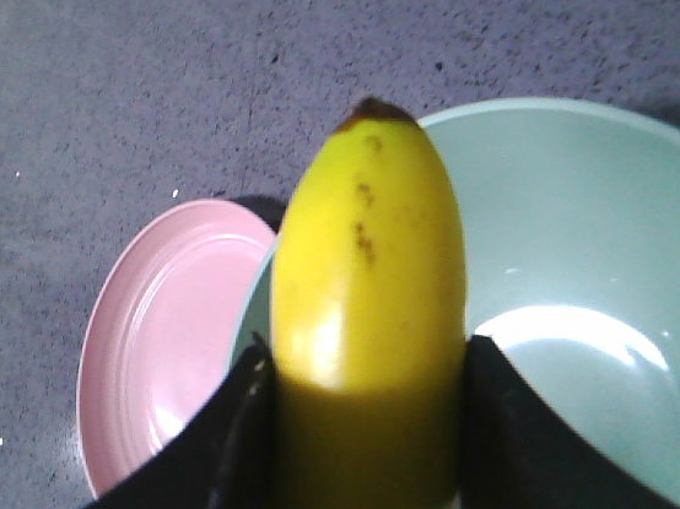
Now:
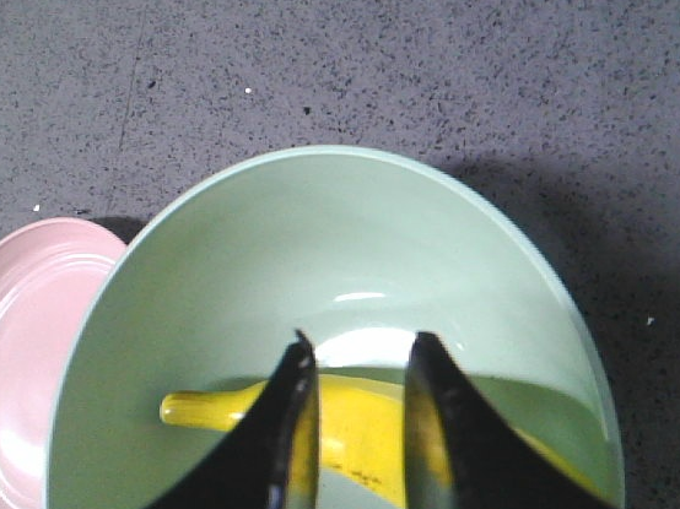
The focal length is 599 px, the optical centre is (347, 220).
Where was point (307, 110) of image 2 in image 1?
[439, 66]
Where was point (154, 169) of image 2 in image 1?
[283, 145]
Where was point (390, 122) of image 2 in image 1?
[537, 67]
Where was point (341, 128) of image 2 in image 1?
[479, 80]
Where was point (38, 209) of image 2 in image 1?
[177, 194]
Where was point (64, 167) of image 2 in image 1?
[197, 150]
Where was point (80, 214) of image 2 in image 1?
[216, 195]
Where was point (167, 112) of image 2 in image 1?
[292, 85]
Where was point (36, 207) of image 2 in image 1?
[174, 193]
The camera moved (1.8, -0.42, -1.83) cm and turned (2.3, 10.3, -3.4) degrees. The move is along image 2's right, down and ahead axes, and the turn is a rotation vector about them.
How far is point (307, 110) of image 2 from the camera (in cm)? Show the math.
Same point in image 1: (439, 66)
Lens distortion: small
Corrected for the turn = (439, 66) rotated by (-2.3, -10.3, 3.4) degrees = (338, 96)
Parallax in x = 338 − 307 = 31 px
Pixels from centre = 338 − 347 = -9 px
Depth = (focal length × move right − pixels from centre × move ahead) / parallax = (599 × 1.8 − (-9) × (-1.83)) / 31 = (1078.2 − 16.47) / 31 = 1061.73 / 31 = 34.2 cm
